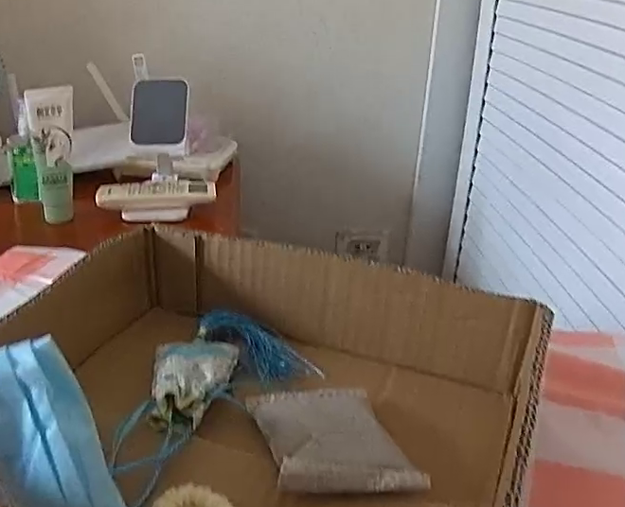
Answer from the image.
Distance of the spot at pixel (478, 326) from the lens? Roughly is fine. around 39 cm
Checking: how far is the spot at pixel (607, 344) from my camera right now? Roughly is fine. around 49 cm
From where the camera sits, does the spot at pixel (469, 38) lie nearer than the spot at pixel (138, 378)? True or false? false
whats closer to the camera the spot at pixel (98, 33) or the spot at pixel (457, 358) the spot at pixel (457, 358)
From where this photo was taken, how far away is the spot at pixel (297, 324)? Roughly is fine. around 43 cm
